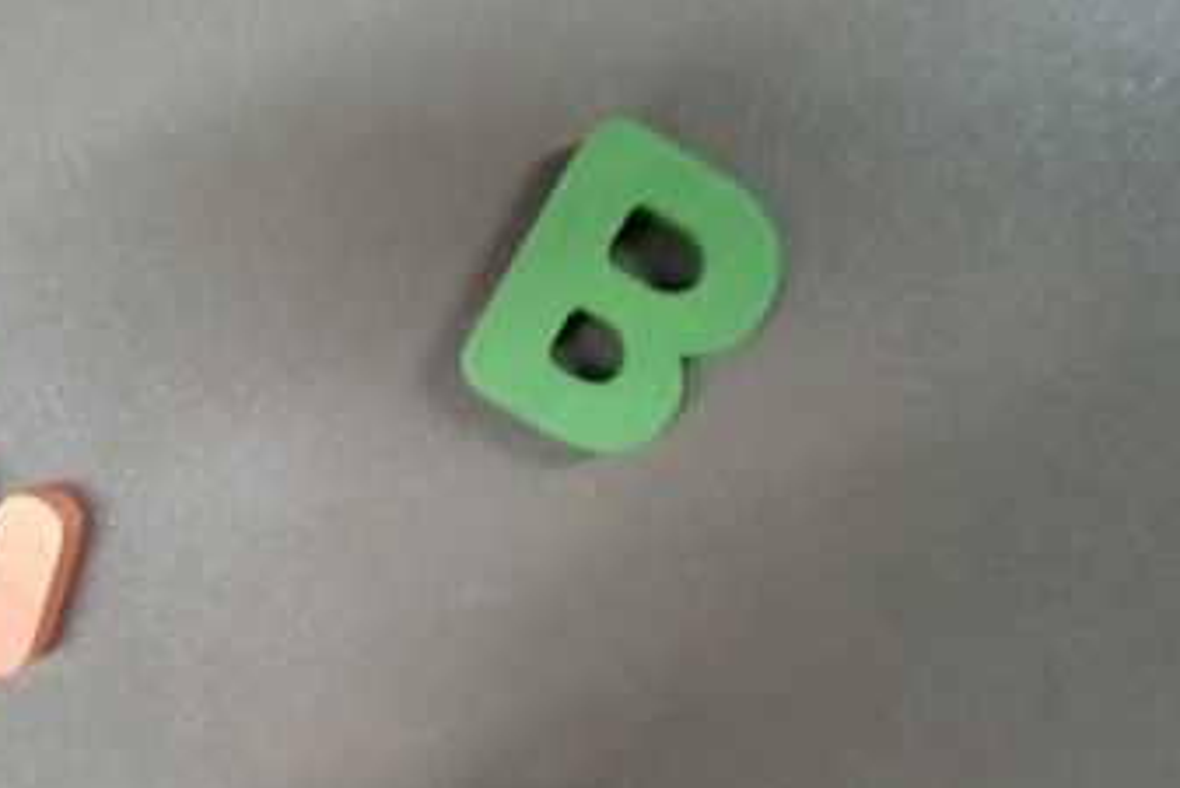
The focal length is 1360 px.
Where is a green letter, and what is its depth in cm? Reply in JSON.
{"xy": [582, 341], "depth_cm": 14.5}
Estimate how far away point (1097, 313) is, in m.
0.146
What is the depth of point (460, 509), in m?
0.149
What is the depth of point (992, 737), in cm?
15.4
